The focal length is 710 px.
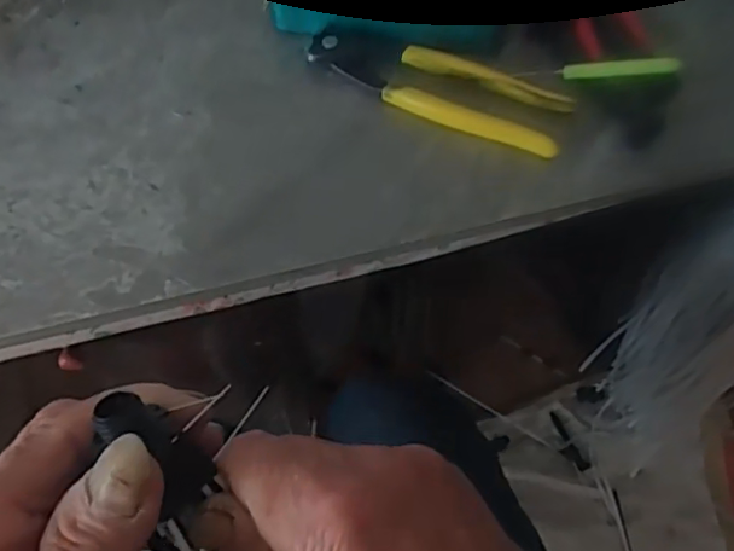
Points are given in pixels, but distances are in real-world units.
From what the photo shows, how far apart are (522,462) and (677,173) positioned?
772mm

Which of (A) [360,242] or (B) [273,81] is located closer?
(A) [360,242]

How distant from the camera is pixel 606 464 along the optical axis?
1.076 metres

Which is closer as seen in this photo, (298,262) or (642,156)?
(298,262)

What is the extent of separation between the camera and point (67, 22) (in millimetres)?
470

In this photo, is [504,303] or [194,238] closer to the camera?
[194,238]

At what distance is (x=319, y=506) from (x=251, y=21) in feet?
1.216

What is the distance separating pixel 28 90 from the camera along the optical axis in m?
0.436

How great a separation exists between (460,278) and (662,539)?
1.612 ft

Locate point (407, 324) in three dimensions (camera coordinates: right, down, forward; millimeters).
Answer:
(69, 84, 1222)

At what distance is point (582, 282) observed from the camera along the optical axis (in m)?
1.160

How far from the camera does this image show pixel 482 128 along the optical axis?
1.378 ft

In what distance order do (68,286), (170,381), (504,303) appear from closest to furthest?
1. (68,286)
2. (170,381)
3. (504,303)

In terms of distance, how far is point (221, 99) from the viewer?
1.413 ft

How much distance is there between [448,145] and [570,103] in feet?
0.248

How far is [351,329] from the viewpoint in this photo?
1.194m

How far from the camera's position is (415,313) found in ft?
4.006

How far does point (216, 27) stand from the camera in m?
0.463

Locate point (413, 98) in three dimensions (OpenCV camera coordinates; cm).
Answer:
(2.8, -10.6, 42.7)

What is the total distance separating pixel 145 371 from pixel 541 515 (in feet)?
2.070

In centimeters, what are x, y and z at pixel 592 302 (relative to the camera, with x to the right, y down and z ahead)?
(36.3, 4.4, 115.7)

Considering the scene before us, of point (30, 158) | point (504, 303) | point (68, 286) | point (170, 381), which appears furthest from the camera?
point (504, 303)

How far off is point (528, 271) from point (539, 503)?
0.369 metres
